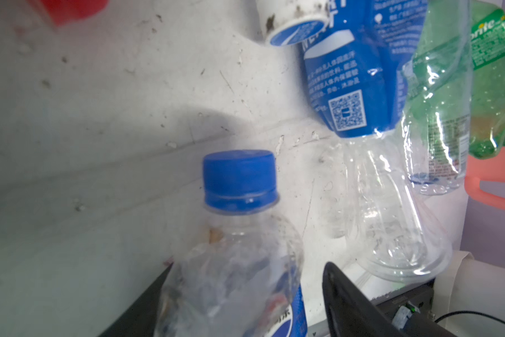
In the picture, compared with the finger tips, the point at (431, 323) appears lower.
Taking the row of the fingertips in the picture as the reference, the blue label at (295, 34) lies above it.
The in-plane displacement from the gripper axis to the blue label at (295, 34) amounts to 2.0 cm to the right and 9.9 cm up.
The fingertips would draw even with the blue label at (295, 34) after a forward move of 3.9 cm.
